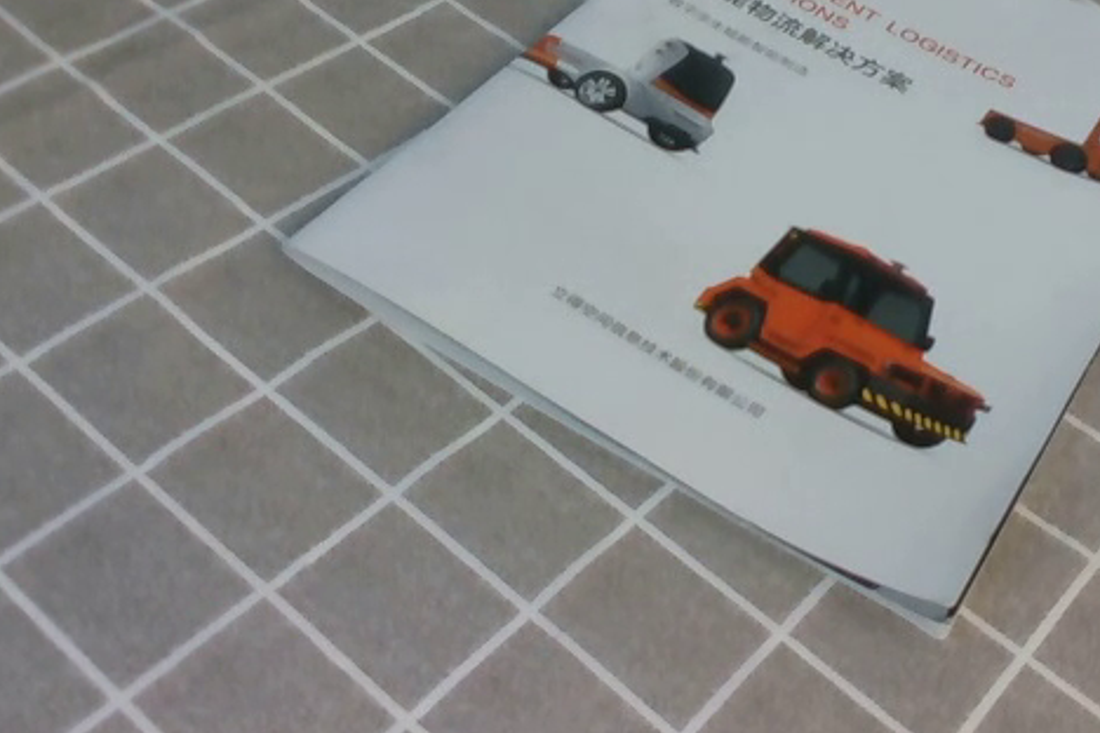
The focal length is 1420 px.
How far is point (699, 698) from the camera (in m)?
0.343
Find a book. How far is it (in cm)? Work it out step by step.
Location: (783, 186)
Edge pixels: (546, 37), (1099, 344)
Apparent span = √((1099 - 546)² + (344 - 37)²) = 633 px
Physical span ≈ 21.2 cm
Distance = focal length × physical span / apparent span = 1420 × 21.2 / 633 = 47.6 cm
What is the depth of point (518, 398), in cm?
39.2
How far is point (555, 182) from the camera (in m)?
0.448
